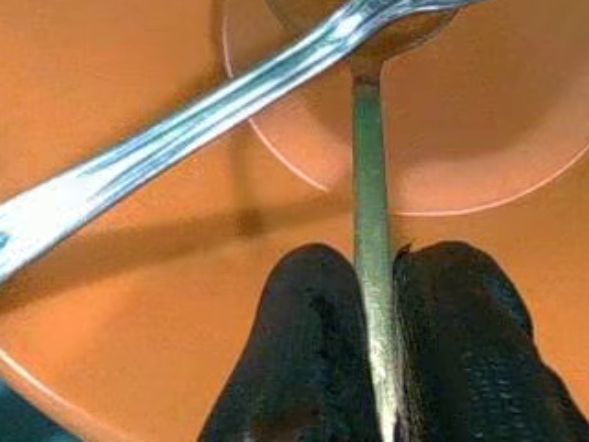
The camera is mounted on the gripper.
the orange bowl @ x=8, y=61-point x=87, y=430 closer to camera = point x=87, y=430
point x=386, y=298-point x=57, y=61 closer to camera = point x=386, y=298
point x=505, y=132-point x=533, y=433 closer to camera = point x=533, y=433
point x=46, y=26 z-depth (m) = 0.16
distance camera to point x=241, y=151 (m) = 0.15
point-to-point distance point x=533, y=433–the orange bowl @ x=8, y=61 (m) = 0.13
